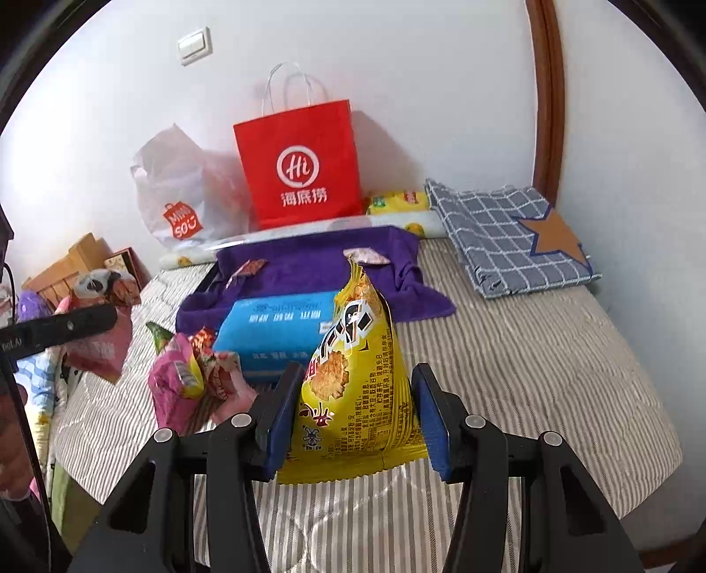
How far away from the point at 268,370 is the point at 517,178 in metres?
0.69

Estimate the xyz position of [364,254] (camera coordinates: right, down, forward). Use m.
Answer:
(0.008, -0.071, 0.424)

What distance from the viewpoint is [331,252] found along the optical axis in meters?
0.48

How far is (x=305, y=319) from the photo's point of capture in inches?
10.41

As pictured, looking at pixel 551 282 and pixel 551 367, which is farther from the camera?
pixel 551 282

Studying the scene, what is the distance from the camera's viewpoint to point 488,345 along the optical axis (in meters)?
0.29

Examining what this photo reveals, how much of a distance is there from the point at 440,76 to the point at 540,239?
399 mm

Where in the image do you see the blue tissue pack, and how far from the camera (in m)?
[274, 331], 0.258 m

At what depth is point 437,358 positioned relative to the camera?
28.3cm

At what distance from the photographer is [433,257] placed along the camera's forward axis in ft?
1.47

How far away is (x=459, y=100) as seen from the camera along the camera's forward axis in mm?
447

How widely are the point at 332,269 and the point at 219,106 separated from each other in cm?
48.5

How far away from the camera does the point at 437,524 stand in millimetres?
151

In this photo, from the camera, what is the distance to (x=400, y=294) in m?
0.32

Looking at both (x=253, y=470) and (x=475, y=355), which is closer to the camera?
(x=253, y=470)

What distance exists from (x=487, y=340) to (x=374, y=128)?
48.7 cm

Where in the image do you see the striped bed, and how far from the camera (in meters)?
[530,362], 0.258 meters

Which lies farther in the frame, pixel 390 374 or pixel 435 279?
pixel 435 279

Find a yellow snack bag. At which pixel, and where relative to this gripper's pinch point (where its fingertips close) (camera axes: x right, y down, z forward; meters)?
[353,379], offset (-0.003, -0.010, -0.040)

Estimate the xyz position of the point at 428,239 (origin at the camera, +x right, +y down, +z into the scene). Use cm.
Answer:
(13.1, -11.6, 49.8)
